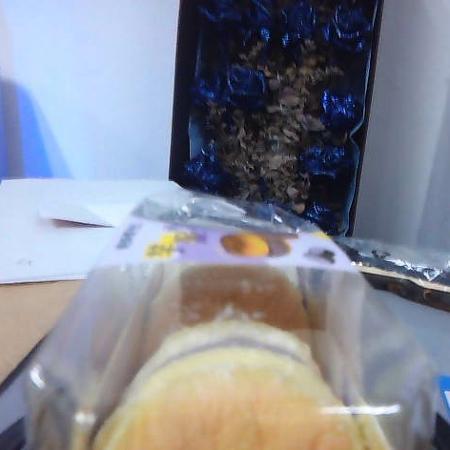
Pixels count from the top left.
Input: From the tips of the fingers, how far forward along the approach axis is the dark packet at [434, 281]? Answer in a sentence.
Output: Measured along the approach axis, the fingertips are short of the dark packet at [434, 281] by 12.6 centimeters.
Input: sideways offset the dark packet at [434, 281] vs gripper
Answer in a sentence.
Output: The side offset from the fingertips to the dark packet at [434, 281] works out to 9.2 centimeters to the right.
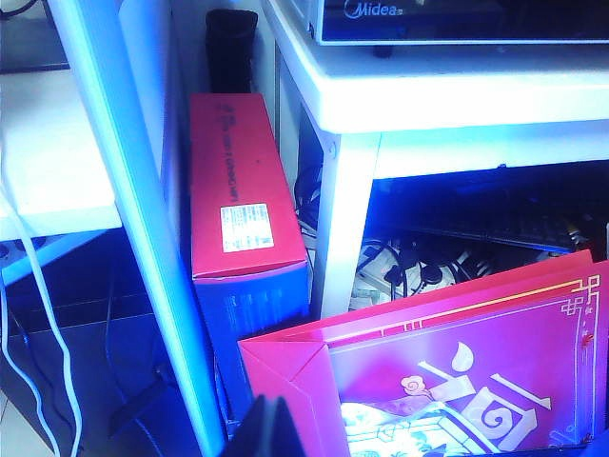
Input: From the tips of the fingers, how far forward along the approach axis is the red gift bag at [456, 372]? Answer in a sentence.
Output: Measured along the approach axis, the fingertips are short of the red gift bag at [456, 372] by 28.7 centimeters.
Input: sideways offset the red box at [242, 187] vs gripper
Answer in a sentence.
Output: The side offset from the fingertips to the red box at [242, 187] works out to 7.5 centimeters to the left.
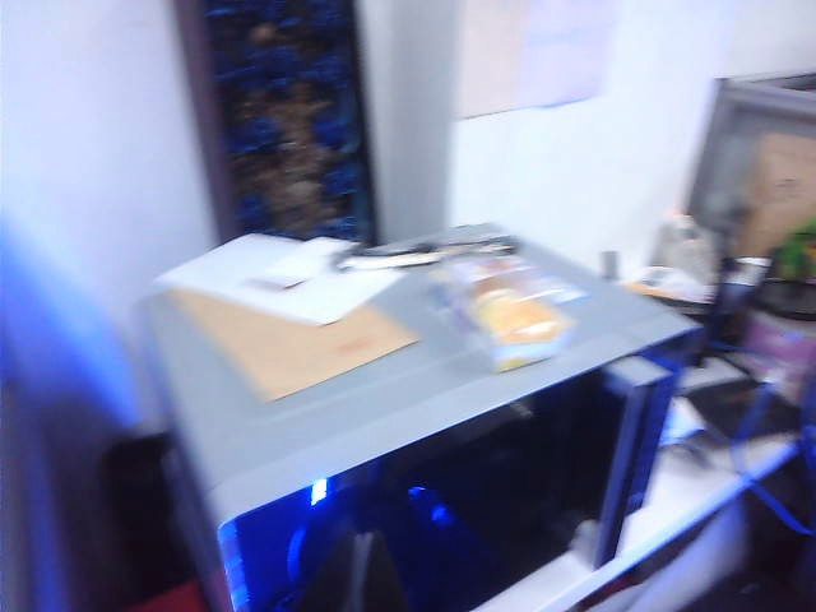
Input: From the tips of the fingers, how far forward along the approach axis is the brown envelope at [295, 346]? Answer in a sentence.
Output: Measured along the approach axis, the fingertips are short of the brown envelope at [295, 346] by 35.5 centimeters.
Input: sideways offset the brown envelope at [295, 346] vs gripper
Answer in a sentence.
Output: The side offset from the fingertips to the brown envelope at [295, 346] works out to 10.1 centimeters to the left.
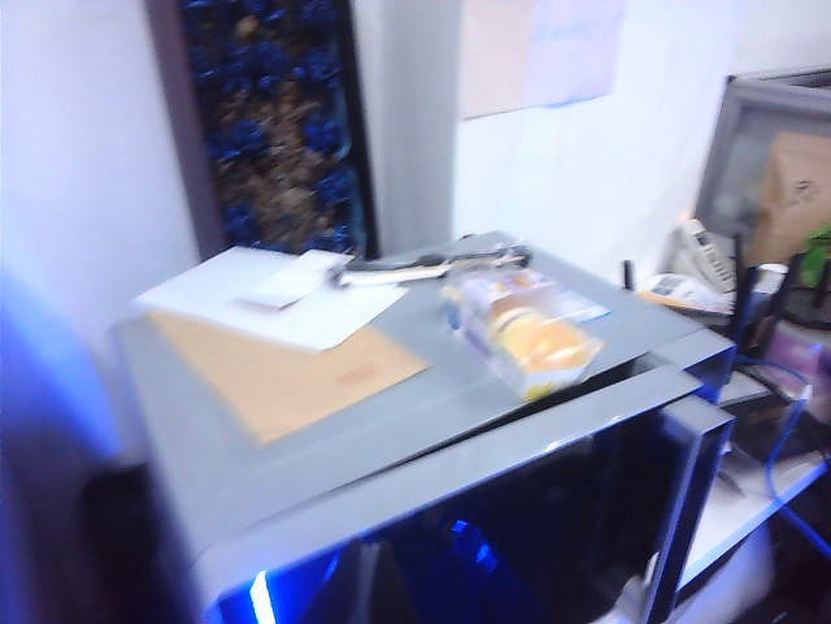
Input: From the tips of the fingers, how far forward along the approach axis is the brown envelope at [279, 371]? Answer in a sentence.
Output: Measured along the approach axis, the fingertips are short of the brown envelope at [279, 371] by 31.0 centimeters.
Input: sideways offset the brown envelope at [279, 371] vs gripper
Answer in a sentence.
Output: The side offset from the fingertips to the brown envelope at [279, 371] works out to 10.7 centimeters to the left.
